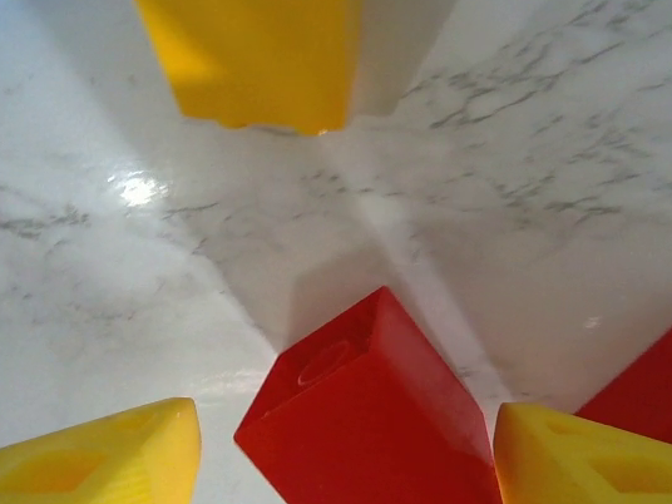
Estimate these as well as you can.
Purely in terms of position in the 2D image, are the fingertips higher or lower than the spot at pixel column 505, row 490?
higher
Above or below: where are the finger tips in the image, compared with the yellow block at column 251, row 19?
below
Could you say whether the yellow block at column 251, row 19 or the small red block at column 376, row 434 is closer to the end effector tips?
the small red block
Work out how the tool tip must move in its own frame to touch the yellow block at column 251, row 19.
0.014 m left / 0.070 m up / 0.010 m forward
